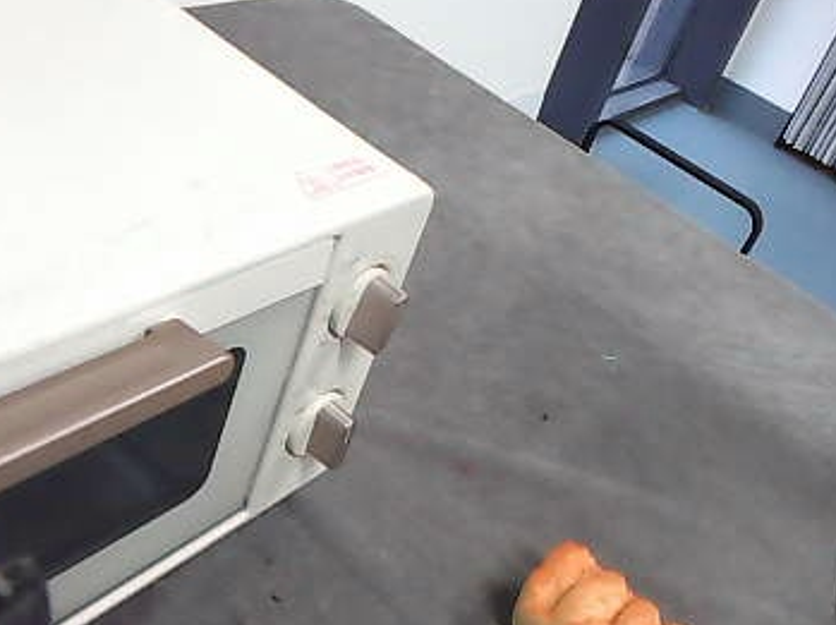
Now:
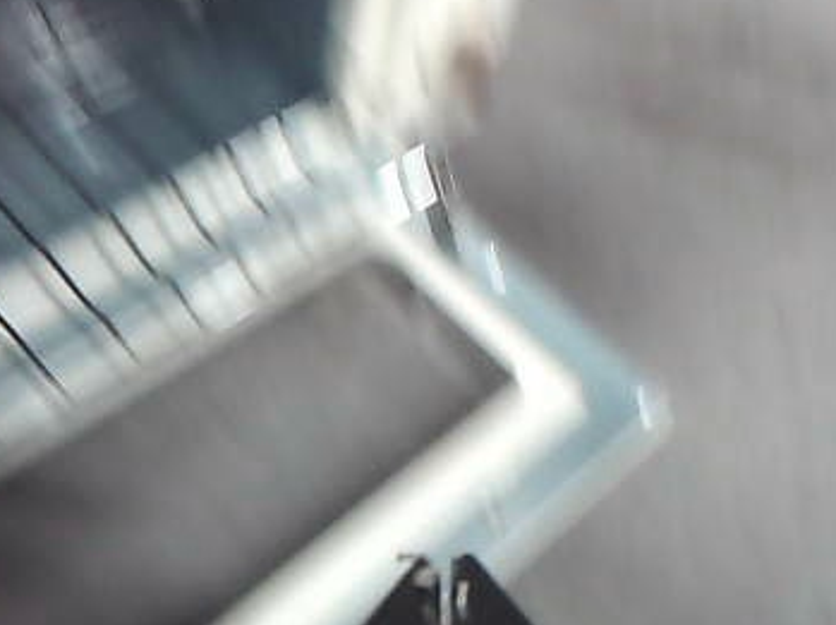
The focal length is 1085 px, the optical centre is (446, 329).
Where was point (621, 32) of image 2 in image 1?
[438, 403]
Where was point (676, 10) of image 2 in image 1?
[483, 384]
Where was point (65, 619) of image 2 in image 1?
out of view
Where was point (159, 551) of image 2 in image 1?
out of view
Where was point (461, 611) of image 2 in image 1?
on the gripper
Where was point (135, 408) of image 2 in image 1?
out of view
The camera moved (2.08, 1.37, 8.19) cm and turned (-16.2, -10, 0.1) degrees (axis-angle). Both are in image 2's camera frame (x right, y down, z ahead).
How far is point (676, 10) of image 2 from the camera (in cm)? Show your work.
In image 1: (483, 384)
Lens distortion: small
With the camera's turn undone = (483, 384) rotated by (16.2, 10, -0.1) degrees = (680, 69)
Disparity in y = 69 − 10 = 59 px
Pixels from centre = 69 − 329 = -260 px
Depth = (focal length × move down − pixels from centre × move ahead) / disparity = (1085 × 1.37 − (-260) × 8.19) / 59 = (1486.45 − (-2129.4)) / 59 = 3615.85 / 59 = 61.3 cm
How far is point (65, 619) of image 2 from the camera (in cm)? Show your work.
In image 1: out of view, so can't triangulate
Depth by eye ≈ 34.4 cm
